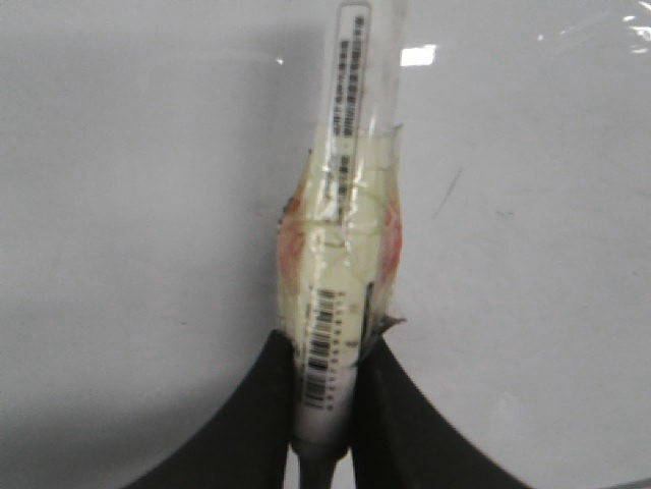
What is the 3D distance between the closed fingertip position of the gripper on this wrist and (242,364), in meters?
0.05

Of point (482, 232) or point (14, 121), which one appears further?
point (482, 232)

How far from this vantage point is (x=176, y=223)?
14.1cm

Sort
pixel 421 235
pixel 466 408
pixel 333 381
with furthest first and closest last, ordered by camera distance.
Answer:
pixel 466 408, pixel 421 235, pixel 333 381

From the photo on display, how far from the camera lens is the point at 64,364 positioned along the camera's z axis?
146 mm

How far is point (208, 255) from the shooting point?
5.69 inches

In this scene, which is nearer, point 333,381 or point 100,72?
point 333,381

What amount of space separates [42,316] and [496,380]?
0.14 metres

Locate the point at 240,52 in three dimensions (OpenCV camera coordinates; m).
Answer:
(-0.022, -0.045, 0.132)

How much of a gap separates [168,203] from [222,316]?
0.123 feet

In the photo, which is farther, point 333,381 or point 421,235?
point 421,235

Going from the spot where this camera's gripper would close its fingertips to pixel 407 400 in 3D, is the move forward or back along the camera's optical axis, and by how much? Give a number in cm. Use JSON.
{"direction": "back", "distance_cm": 3.3}

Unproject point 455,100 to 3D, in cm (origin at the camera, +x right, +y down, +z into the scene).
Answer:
(3.7, -3.6, 14.6)

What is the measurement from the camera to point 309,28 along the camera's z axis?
13.4 centimetres

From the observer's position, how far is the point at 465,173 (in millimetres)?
152

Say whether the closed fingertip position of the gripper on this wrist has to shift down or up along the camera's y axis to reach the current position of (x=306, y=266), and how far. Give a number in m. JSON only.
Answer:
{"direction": "up", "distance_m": 0.025}

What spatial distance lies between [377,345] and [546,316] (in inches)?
3.67

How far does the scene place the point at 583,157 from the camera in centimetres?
15.8

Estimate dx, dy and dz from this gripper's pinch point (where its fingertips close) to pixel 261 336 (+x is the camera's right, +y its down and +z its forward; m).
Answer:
(-0.019, 0.001, 0.038)

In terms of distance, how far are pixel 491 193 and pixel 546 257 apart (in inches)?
1.21

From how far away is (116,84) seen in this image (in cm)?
12.9

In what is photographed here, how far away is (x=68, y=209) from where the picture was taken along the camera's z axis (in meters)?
0.14

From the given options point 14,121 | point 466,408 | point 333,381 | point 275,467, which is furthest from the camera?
point 466,408

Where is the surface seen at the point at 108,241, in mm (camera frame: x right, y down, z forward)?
(-60, 5, 139)

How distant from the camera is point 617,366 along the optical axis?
0.18 m

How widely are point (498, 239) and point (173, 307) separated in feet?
0.34

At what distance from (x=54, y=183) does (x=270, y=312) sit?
0.07m
